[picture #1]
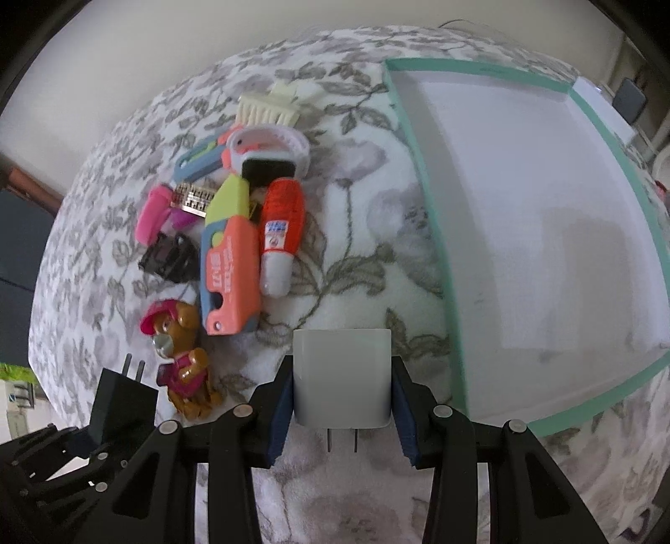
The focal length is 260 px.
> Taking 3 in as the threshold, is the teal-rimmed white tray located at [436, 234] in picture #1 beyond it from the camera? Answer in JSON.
{"answer": true}
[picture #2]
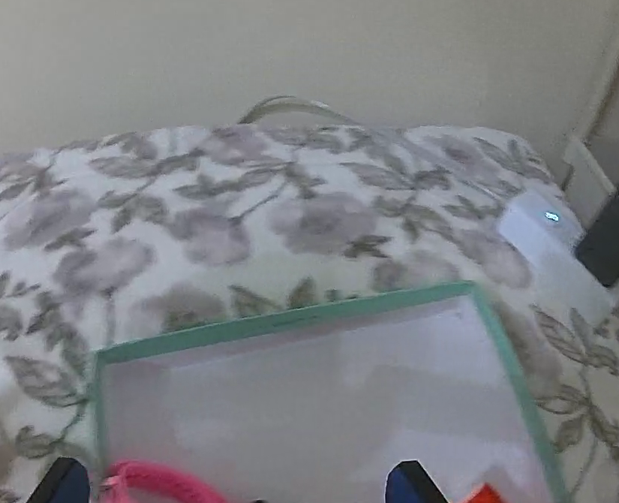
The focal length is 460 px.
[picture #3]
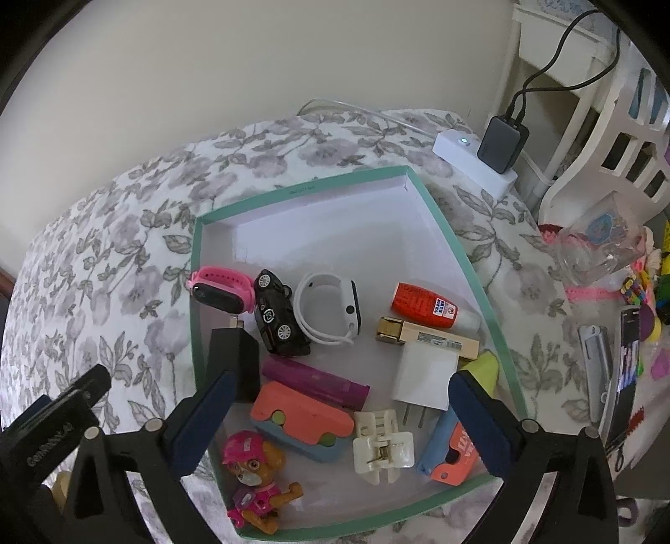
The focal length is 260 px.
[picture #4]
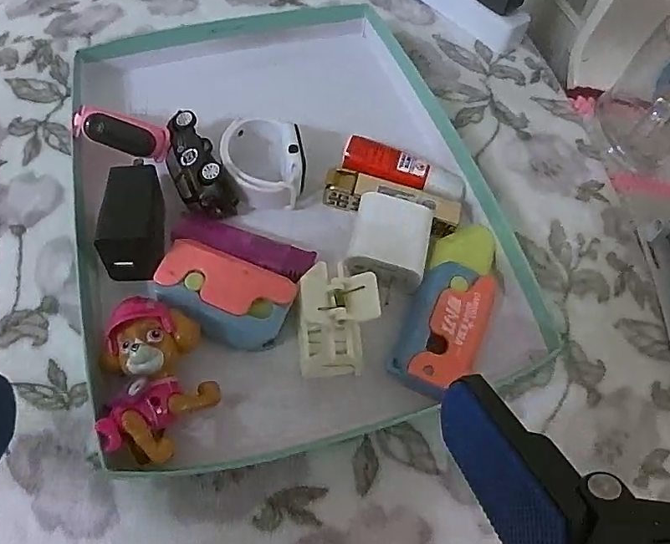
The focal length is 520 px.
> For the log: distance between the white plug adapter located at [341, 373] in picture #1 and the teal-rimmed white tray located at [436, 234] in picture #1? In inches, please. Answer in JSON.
{"answer_in": 3.7}
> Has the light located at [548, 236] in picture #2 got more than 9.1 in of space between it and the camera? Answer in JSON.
{"answer": true}
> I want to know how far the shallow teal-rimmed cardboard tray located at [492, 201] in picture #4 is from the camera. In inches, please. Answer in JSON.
{"answer_in": 11.5}
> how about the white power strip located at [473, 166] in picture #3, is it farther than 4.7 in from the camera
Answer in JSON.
{"answer": true}
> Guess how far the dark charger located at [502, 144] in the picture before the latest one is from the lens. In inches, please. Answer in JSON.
{"answer_in": 8.3}
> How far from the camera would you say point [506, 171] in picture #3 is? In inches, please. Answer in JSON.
{"answer_in": 9.6}
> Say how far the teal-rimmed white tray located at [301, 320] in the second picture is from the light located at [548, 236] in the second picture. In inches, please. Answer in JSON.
{"answer_in": 8.1}
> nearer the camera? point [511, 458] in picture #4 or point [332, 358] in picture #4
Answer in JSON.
{"answer": "point [511, 458] in picture #4"}
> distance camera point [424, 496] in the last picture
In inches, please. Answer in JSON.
{"answer_in": 9.4}
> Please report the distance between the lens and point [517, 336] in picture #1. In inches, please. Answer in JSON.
{"answer_in": 4.7}
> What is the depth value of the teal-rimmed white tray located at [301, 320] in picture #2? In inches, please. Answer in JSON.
{"answer_in": 10.1}
